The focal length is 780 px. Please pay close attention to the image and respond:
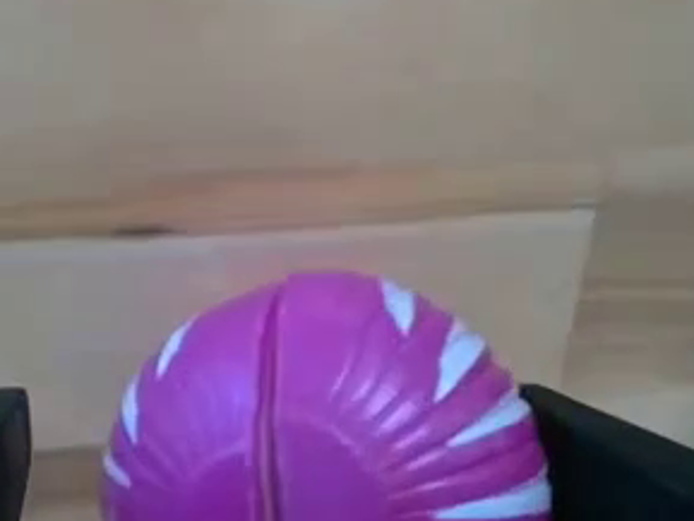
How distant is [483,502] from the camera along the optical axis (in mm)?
85

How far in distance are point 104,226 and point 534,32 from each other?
0.06 meters

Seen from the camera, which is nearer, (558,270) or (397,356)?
(397,356)

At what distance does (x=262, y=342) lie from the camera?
0.09 meters

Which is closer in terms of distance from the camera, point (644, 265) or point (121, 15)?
point (121, 15)

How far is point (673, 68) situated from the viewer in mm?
119

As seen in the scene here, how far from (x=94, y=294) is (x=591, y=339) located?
0.08 meters

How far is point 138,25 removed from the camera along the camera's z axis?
0.311 ft

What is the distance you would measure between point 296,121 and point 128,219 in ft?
0.09

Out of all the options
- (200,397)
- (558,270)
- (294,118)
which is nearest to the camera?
(200,397)

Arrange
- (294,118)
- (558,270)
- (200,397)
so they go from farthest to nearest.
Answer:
1. (558,270)
2. (294,118)
3. (200,397)

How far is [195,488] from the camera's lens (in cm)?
8.0

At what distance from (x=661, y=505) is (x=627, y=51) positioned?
63mm

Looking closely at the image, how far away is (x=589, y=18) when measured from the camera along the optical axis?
112mm

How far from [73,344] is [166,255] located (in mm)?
20

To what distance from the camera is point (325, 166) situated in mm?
110

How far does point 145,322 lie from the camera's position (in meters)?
0.11

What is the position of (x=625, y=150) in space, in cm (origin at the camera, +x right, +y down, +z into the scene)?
(3.9, -1.6, 12.2)

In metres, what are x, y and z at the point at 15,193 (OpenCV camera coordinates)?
(-0.044, -0.009, 0.098)

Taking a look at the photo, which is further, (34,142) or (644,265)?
(644,265)

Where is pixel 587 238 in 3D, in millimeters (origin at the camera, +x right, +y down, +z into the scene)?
(36, -3, 127)

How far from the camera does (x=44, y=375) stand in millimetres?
111

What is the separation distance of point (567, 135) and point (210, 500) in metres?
0.07
